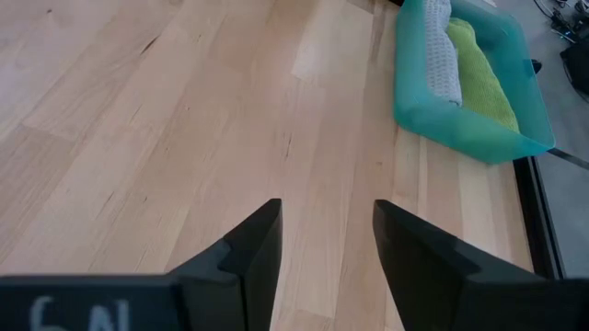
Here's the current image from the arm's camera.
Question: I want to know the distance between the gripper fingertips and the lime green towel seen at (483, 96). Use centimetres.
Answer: 39.8 centimetres

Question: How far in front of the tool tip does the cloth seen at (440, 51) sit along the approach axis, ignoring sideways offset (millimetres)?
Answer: 298 millimetres

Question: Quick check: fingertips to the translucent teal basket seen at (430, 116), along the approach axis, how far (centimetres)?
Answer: 26.1 centimetres

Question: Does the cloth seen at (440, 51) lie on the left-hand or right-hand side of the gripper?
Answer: Right

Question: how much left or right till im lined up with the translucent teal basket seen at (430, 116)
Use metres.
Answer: 0.153 metres right

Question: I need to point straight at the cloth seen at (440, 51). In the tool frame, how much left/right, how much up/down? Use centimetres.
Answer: 17.0 centimetres right, 5.9 centimetres up

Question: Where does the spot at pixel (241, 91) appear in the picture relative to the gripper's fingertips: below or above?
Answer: Above

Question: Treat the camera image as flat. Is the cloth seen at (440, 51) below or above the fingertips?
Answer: Above

